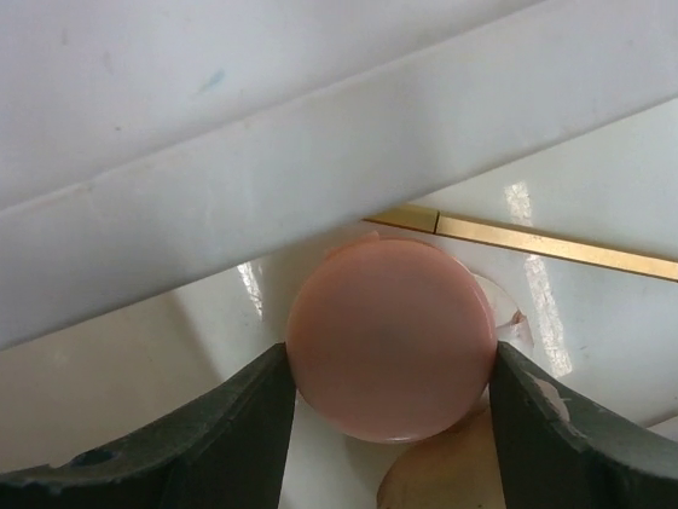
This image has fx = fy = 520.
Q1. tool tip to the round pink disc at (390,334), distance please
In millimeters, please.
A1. 22 millimeters

